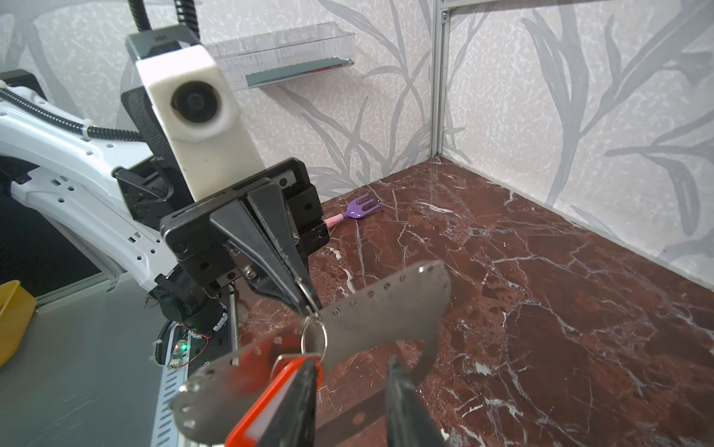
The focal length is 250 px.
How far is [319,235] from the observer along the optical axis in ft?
0.678

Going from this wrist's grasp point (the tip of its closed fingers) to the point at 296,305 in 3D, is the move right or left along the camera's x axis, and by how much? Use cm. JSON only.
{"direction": "left", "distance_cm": 2.4}

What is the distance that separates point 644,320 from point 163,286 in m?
0.712

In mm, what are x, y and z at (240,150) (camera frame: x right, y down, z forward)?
(-70, -46, 165)

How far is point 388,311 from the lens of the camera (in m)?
0.138

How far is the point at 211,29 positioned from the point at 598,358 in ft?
2.839

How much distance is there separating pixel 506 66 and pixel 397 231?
443 mm

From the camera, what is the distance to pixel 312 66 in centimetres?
55.9

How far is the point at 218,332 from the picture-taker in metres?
0.478

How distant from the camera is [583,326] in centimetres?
37.9

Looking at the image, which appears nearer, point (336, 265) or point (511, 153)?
point (336, 265)

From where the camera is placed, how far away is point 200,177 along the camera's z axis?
159mm

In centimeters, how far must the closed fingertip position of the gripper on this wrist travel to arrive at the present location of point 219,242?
11.5

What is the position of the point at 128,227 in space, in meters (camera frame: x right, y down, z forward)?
(-0.311, 0.002, 0.357)

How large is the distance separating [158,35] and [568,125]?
2.247 ft

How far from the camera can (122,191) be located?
0.251m

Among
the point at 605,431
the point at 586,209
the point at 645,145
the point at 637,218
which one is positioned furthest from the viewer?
the point at 586,209

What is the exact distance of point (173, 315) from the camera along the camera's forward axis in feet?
1.309

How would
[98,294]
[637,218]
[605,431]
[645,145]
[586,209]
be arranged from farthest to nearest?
[98,294] → [586,209] → [637,218] → [645,145] → [605,431]

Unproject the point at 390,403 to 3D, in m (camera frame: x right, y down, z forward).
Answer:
(0.013, 0.051, 0.077)

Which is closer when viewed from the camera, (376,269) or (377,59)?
(376,269)

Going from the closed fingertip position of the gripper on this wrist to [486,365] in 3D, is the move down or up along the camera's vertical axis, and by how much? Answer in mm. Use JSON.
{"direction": "down", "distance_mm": 138}

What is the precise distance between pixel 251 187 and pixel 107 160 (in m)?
0.216

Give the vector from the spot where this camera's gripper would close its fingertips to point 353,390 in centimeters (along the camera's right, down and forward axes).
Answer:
(0.9, 17.6, 27.4)

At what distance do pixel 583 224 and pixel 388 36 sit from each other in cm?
63.0

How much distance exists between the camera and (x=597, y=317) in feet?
1.258

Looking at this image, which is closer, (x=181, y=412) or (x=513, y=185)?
(x=181, y=412)
